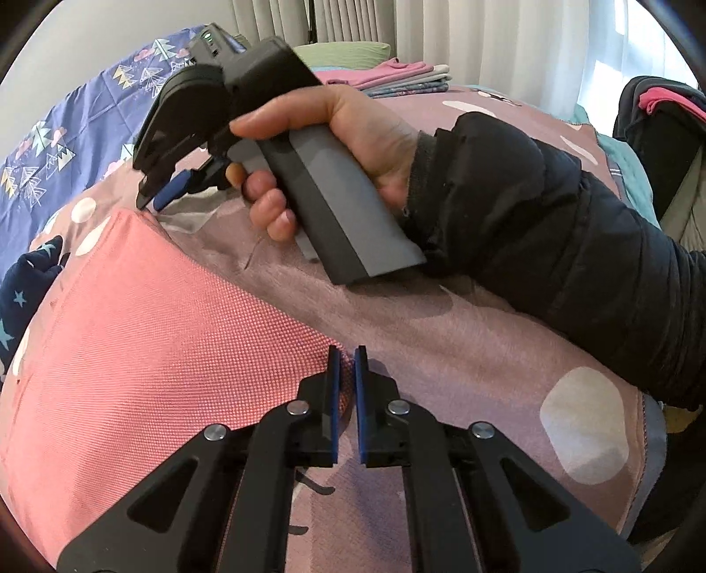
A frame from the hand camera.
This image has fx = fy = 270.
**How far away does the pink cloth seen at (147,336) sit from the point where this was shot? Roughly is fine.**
0.12 m.

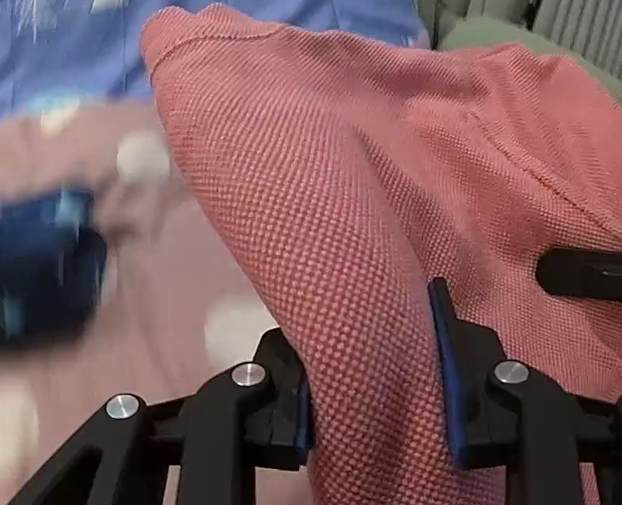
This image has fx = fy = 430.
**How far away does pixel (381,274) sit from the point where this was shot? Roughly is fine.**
0.09 m.

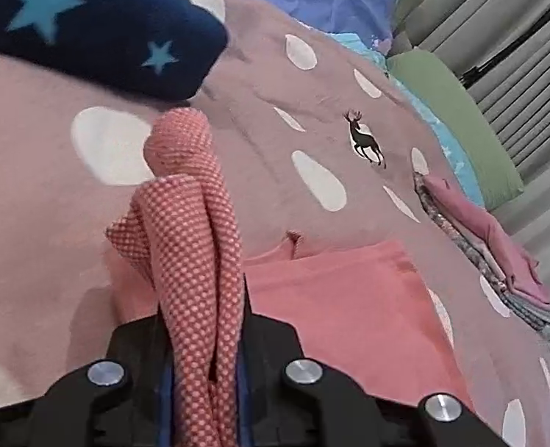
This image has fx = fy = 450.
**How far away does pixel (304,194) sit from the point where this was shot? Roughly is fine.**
0.38 m.

